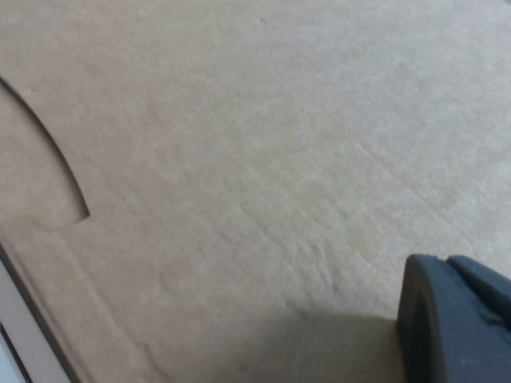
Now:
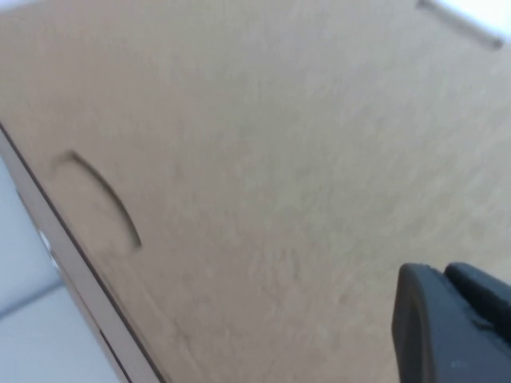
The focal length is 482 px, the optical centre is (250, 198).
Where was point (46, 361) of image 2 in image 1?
out of view
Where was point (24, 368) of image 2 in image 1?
out of view
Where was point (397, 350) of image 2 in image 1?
on the gripper
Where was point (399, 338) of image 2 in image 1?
on the gripper
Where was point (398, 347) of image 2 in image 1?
on the gripper
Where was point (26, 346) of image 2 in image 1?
out of view
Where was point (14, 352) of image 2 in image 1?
out of view
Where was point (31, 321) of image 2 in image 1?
out of view
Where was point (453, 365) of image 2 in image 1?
on the gripper
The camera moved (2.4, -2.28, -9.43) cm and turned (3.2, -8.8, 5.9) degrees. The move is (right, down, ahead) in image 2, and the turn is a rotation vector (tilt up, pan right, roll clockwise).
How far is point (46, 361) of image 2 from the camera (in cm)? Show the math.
Match in image 1: out of view, so can't triangulate
Estimated depth ~ 48.3 cm
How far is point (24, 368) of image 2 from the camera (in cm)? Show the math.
Match in image 1: out of view, so can't triangulate
Estimated depth ~ 47.9 cm
